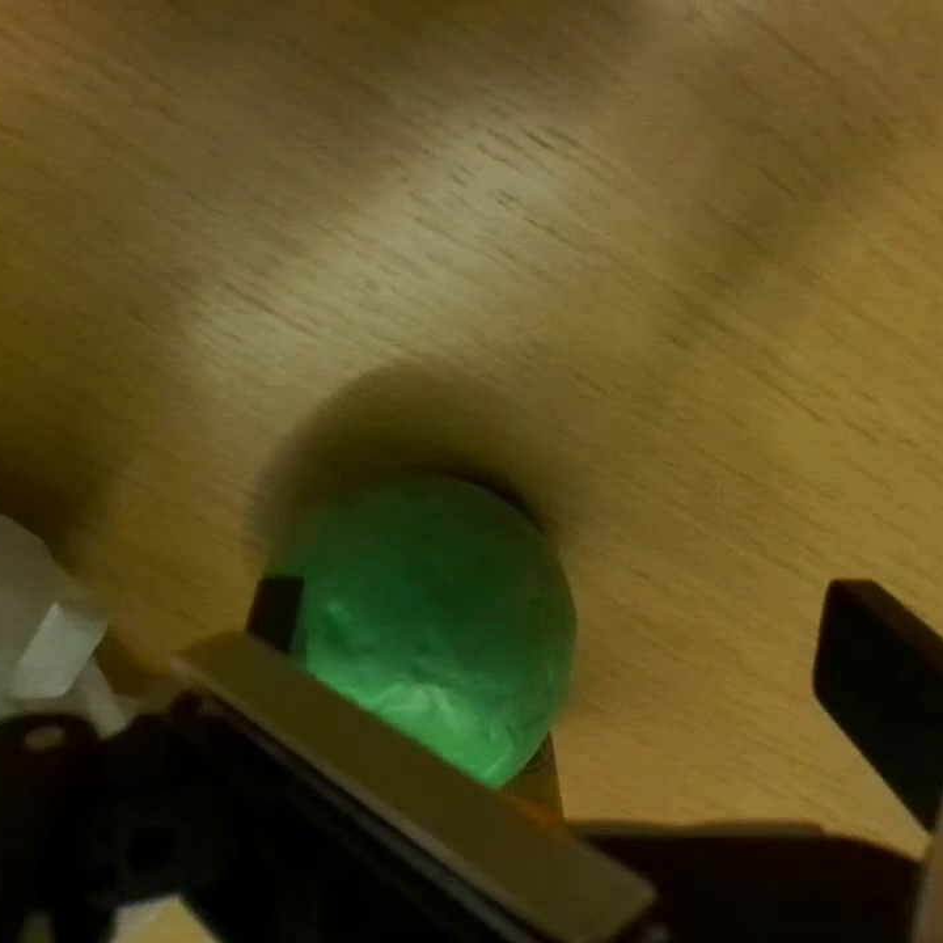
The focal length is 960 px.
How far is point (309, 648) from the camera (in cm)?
20.4
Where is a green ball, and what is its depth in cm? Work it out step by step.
Pixel: (435, 633)
Edge pixels: (301, 520), (565, 686)
Span in pixels = √((565 - 301)² + (686 - 520)²) = 312 px
True span ≈ 7.1 cm
Depth = focal length · true span / span in pixels = 960 · 7.1 / 312 = 21.8 cm
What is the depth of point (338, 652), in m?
0.20
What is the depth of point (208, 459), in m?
0.25
